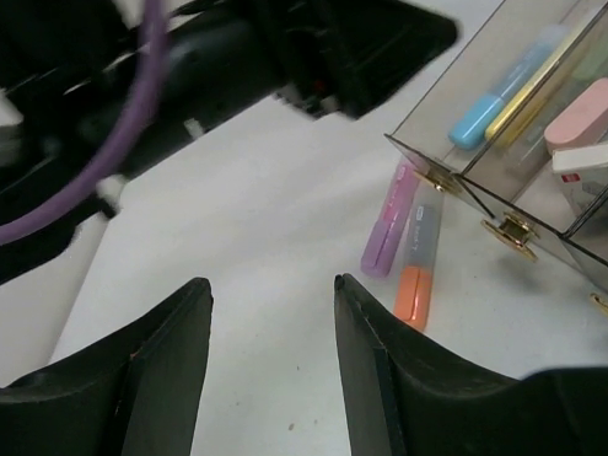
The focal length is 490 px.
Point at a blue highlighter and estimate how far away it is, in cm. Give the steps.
Position in the image: (468, 132)
Edges: (457, 146), (564, 26)
Apparent size = √((564 - 457)² + (146 - 26)²) = 161 px
Real size ≈ 12.1 cm
Distance from the camera = focal length · real size / apparent size = 490 · 12.1 / 161 = 36.8 cm
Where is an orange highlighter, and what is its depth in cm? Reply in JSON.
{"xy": [412, 307], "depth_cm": 33.7}
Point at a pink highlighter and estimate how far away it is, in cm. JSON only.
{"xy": [381, 248], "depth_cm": 38.0}
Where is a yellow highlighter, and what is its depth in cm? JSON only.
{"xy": [521, 111], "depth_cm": 31.2}
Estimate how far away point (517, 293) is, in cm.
30.7
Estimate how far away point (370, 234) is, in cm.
40.0
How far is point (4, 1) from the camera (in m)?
0.19
